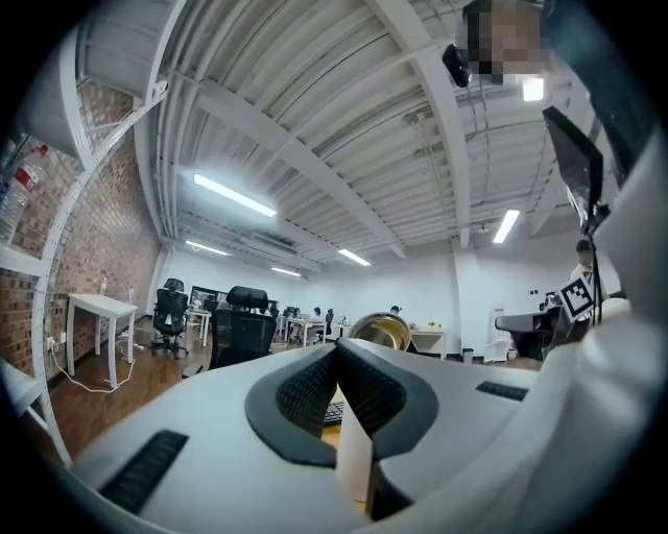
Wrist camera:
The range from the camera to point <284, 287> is 497.5 centimetres.
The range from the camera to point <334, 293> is 509.9 centimetres.
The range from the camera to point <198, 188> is 210.4 centimetres.
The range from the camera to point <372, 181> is 214.9 centimetres.
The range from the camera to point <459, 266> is 322.0 centimetres.
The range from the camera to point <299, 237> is 349.6 centimetres.
